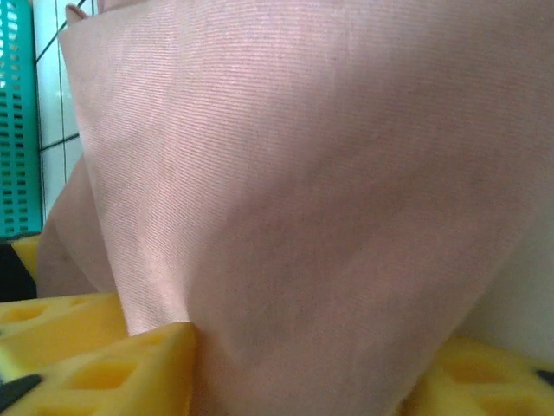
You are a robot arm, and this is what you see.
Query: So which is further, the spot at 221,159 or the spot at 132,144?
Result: The spot at 132,144
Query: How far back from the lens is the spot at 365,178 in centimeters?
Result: 7.0 centimeters
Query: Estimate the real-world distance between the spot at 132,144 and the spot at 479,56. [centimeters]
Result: 10.0 centimeters
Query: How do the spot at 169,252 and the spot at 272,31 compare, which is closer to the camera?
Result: The spot at 272,31
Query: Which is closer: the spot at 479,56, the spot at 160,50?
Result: The spot at 479,56
